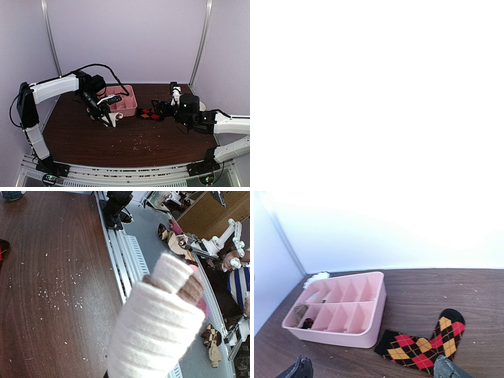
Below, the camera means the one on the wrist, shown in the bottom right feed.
- how far sideways is the tray at pixel (347, 303) from the tool tip
In centimeters, please.
- 7.0 cm to the left
- How far in front of the end effector tip, along its axis, is the tray at pixel (347, 303)? In centimeters, please.
- 30.1 cm
